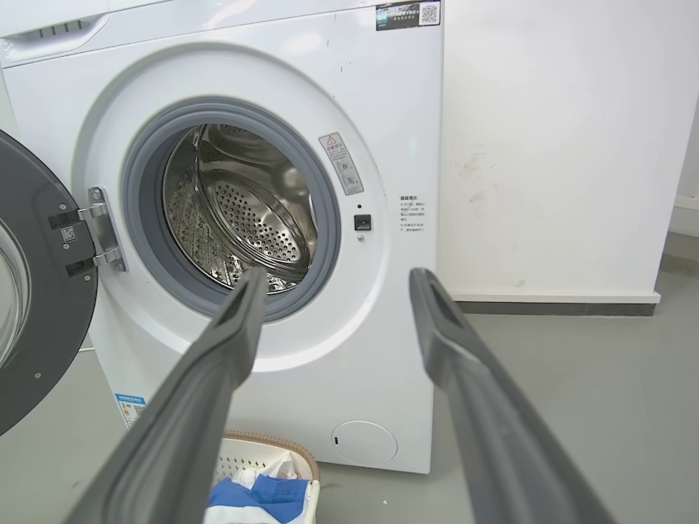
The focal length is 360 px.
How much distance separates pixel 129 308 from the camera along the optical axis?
23.38 inches

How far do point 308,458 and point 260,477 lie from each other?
80 millimetres

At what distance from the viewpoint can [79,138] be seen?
0.486 meters

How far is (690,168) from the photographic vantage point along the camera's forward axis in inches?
48.42

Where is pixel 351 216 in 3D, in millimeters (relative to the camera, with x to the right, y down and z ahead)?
(1, -61, 481)

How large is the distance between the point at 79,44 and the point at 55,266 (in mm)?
299

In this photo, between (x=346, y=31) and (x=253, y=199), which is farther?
(x=253, y=199)

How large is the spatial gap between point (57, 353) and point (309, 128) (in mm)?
487

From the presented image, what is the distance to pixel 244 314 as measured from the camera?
0.090m

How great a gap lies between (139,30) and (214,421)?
0.520 m

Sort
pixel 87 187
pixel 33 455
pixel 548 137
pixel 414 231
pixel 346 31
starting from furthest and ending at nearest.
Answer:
pixel 548 137 > pixel 33 455 > pixel 87 187 > pixel 414 231 > pixel 346 31

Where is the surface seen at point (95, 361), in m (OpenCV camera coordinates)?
(-0.752, 0.295, 1.017)

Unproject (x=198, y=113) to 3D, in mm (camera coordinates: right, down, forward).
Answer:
(-197, -194, 454)

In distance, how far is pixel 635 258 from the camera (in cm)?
100.2

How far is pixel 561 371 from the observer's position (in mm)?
882

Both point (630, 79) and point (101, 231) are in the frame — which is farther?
point (630, 79)

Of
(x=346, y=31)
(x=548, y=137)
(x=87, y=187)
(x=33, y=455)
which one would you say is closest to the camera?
(x=346, y=31)

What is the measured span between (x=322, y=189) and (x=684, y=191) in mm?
1448

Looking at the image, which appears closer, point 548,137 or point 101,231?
point 101,231

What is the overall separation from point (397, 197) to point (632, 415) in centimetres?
72.1

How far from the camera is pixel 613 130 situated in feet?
2.903

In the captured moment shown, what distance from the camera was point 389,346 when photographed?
1.732 feet

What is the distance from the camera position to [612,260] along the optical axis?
3.324 feet
